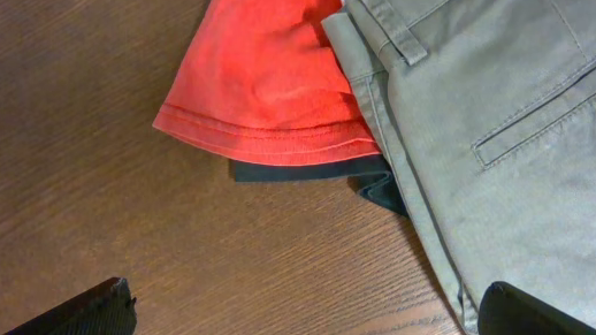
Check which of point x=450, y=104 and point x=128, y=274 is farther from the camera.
Point x=128, y=274
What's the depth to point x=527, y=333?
Around 0.075 m
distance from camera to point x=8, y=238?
Around 0.234 m
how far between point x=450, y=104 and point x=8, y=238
Around 0.272 m
